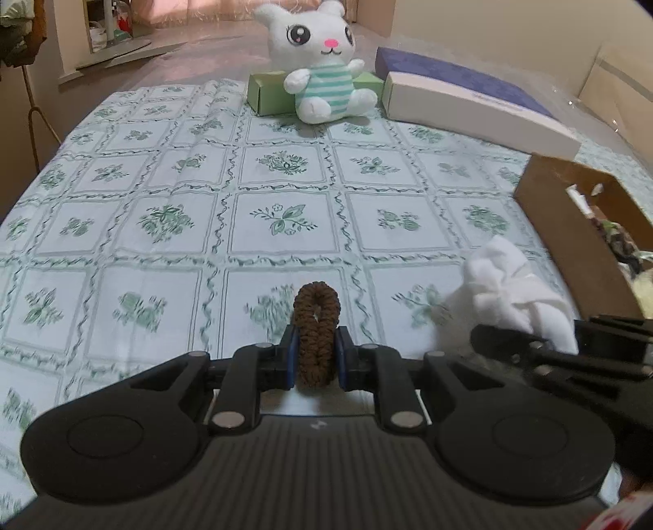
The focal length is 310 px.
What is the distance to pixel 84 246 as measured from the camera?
8.04 inches

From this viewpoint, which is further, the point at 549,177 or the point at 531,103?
the point at 531,103

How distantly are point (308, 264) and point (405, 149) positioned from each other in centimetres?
21.8

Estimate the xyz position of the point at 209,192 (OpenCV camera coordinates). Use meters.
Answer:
(-0.099, -0.060, 0.259)

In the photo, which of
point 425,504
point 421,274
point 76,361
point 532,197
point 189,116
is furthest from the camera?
point 189,116

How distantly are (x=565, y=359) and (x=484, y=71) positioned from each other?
3.589ft

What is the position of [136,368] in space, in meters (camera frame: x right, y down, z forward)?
(-0.111, 0.067, 0.153)

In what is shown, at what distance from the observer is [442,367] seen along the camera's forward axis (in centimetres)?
8.2

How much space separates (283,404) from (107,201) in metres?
0.246

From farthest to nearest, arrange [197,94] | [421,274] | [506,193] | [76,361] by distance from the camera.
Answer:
[197,94] → [506,193] → [421,274] → [76,361]

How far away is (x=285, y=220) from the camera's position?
244mm

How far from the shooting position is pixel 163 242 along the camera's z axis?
0.217 m

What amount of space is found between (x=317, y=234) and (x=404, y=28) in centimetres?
118.7

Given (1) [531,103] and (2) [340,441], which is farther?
(1) [531,103]

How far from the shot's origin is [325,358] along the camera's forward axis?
13.6 centimetres

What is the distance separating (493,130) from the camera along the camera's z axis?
14.91 inches

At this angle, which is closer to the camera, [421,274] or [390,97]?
[421,274]

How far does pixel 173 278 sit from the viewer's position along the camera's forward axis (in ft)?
0.647

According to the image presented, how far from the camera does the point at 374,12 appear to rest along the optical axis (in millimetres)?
1081

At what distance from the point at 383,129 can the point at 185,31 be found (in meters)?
1.434

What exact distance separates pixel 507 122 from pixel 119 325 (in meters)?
0.526

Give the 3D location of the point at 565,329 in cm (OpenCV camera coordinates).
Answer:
(12.8, 3.7, 11.6)

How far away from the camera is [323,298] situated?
0.162 metres
